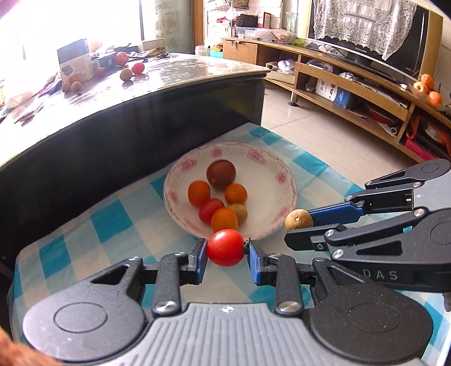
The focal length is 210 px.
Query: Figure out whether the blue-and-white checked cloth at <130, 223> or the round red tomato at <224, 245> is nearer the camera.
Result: The nearer one is the round red tomato.
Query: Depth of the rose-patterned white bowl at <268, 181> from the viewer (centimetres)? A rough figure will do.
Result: Approximately 31 centimetres.
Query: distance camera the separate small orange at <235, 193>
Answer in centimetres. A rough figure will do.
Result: About 27 centimetres.
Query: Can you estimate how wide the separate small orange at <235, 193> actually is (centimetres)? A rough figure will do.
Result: I'd estimate 3 centimetres.
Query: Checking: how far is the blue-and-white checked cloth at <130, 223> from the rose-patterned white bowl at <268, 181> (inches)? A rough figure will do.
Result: ~8 inches
